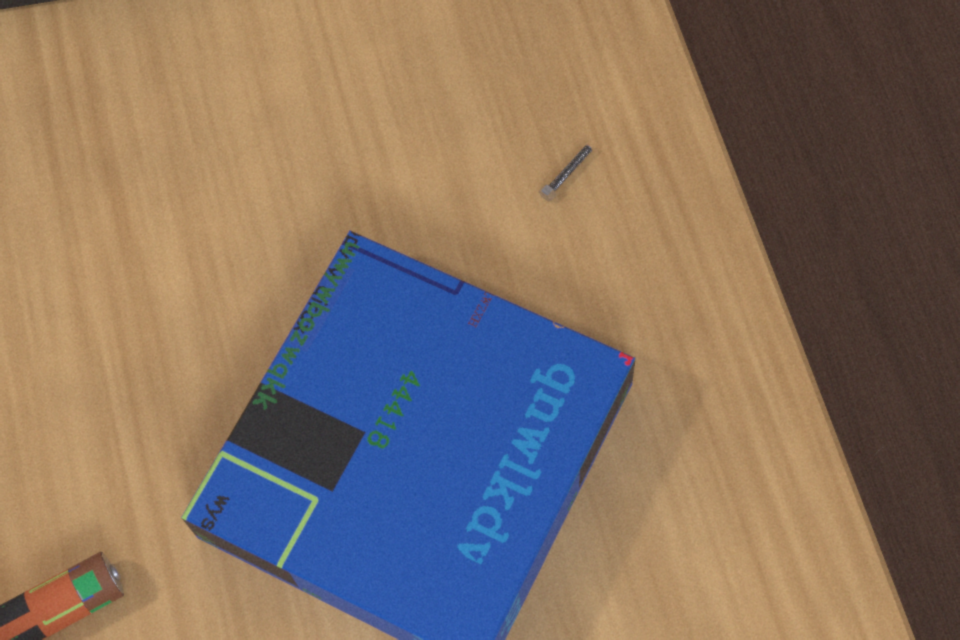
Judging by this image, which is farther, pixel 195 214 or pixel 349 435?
pixel 195 214

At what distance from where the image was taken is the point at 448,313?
0.46 metres

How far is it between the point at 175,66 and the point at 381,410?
0.491 ft

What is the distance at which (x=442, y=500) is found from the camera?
44.0 centimetres

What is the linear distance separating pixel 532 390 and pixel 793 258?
80.5cm

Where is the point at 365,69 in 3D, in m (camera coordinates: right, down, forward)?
(-0.037, -0.082, 0.522)

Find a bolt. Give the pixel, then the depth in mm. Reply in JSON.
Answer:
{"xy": [563, 175], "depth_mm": 500}

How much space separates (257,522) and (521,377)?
0.08 m

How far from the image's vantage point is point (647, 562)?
0.46 m

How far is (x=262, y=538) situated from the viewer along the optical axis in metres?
0.44

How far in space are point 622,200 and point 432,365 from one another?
88 millimetres

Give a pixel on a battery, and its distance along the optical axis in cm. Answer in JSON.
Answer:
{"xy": [61, 600], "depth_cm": 44.4}

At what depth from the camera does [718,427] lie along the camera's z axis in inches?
18.50

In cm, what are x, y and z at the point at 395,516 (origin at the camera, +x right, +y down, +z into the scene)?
(-2.3, 5.4, 43.9)

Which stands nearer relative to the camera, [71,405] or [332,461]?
[332,461]

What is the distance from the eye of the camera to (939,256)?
3.994 ft

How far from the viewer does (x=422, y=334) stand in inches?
18.09

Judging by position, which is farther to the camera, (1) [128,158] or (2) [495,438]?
(1) [128,158]

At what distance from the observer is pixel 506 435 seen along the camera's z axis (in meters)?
0.45
